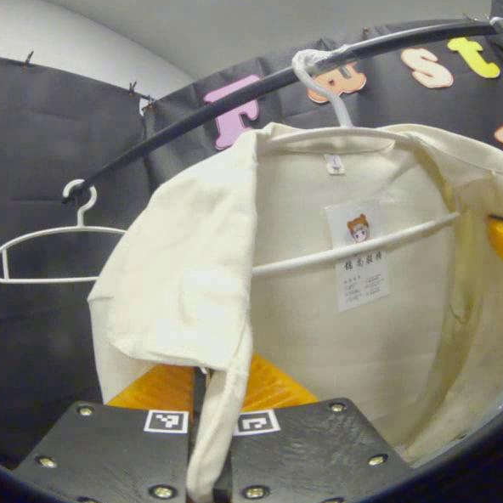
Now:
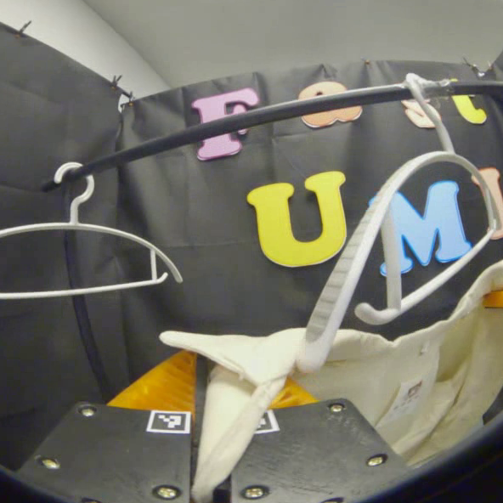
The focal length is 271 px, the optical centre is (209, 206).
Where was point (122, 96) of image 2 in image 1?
[142, 100]
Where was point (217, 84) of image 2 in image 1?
[224, 75]
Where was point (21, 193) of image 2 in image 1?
[58, 203]
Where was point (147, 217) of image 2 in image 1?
hidden
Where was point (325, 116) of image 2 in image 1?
[329, 90]
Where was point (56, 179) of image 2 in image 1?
[64, 195]
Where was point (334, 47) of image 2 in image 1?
[342, 16]
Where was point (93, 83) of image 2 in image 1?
[110, 94]
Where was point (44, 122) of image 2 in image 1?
[69, 139]
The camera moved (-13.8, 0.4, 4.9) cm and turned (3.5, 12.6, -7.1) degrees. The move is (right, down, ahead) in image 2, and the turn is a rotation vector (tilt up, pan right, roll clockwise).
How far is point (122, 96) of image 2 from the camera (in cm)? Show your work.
In image 1: (142, 100)
Lens distortion: too large to triangulate
Depth by eye ≈ 130.7 cm
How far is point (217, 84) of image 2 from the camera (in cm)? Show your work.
In image 1: (224, 75)
Lens distortion: too large to triangulate
Depth by eye ≈ 113.0 cm
